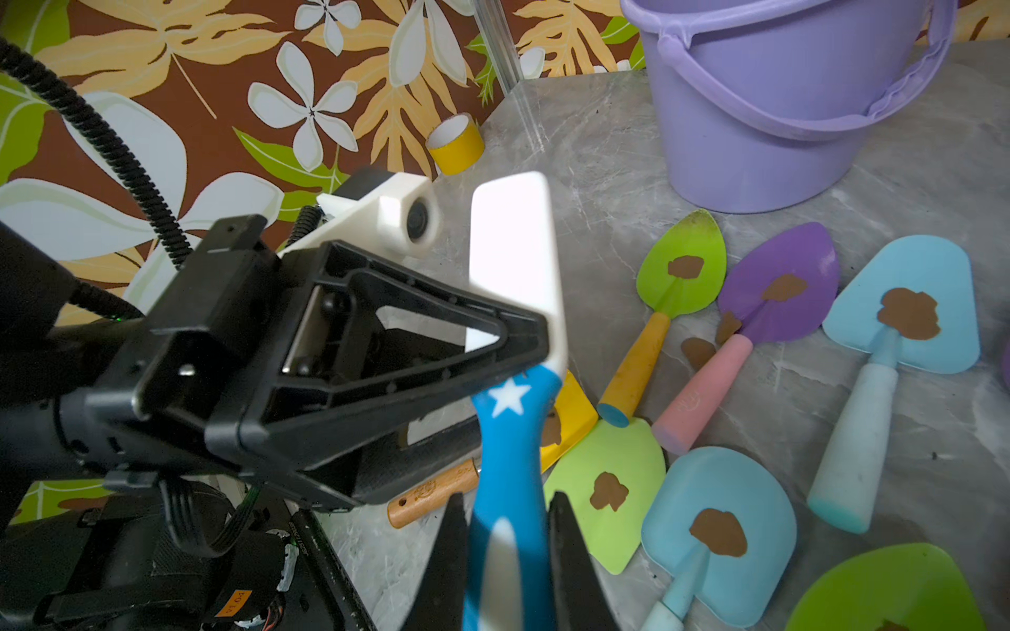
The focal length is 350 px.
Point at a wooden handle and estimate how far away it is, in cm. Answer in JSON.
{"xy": [429, 496], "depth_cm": 29.5}
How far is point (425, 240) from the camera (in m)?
0.189
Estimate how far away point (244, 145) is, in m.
0.465
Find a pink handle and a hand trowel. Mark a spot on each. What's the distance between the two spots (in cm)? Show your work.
Pink handle: pixel (685, 417), depth ≈ 23.9 cm
Hand trowel: pixel (902, 312), depth ≈ 24.3 cm
Offset across the image ≈ 16.6 cm
Depth offset = 24.3 - 23.9 = 0.4 cm
Distance = √(offset across the image² + depth offset²) = √(16.6² + 0.4²) = 16.6 cm
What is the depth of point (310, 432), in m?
0.085
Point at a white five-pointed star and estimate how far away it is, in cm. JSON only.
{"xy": [506, 395], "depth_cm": 10.3}
